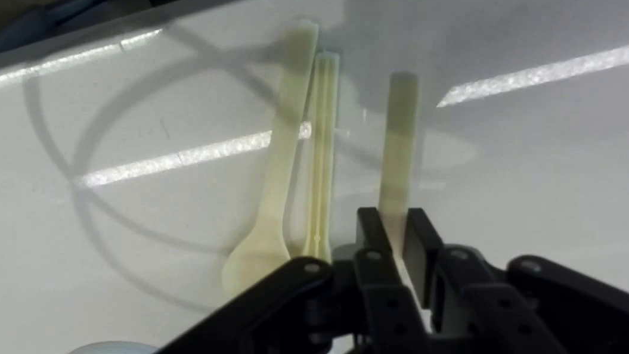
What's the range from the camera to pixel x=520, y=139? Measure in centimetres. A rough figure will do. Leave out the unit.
18
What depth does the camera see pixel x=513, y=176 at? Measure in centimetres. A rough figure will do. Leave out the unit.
19
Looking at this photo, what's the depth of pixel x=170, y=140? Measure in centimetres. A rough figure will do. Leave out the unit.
18
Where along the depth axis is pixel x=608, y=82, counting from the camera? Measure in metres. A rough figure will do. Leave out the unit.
0.16
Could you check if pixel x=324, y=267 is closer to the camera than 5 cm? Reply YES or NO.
NO
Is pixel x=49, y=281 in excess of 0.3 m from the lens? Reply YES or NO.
NO
